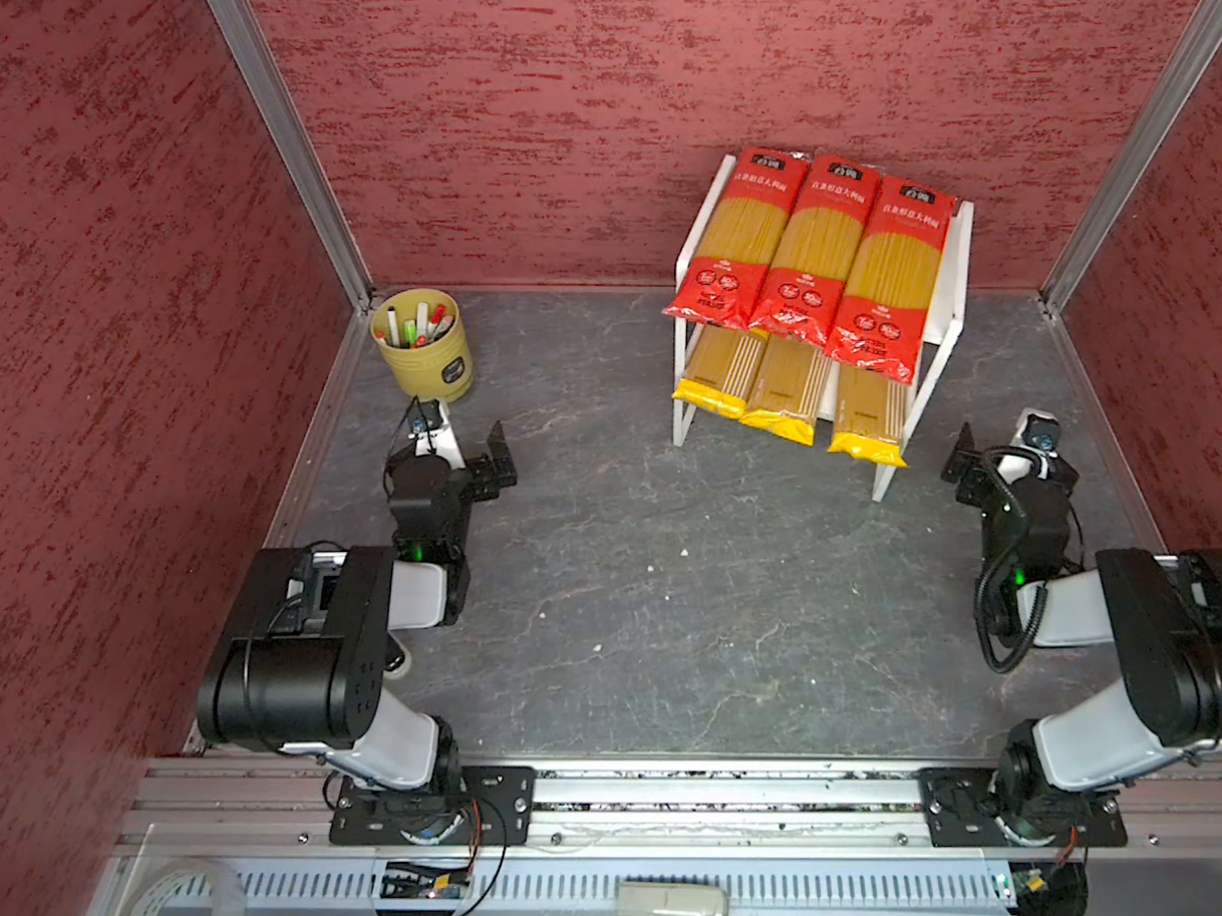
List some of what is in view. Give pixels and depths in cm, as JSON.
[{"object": "yellow pen holder cup", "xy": [420, 336], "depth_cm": 102.8}]
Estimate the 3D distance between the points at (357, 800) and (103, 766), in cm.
29.4
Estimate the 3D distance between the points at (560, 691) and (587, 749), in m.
0.068
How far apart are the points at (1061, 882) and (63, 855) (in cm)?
95.2
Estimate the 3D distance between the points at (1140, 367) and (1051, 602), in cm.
58.2
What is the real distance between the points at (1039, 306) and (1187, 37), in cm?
45.9
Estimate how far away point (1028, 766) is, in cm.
67.2
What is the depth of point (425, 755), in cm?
64.3
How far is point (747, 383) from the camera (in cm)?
88.8
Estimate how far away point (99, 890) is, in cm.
71.3
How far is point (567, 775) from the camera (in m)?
0.791
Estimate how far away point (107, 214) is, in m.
0.717
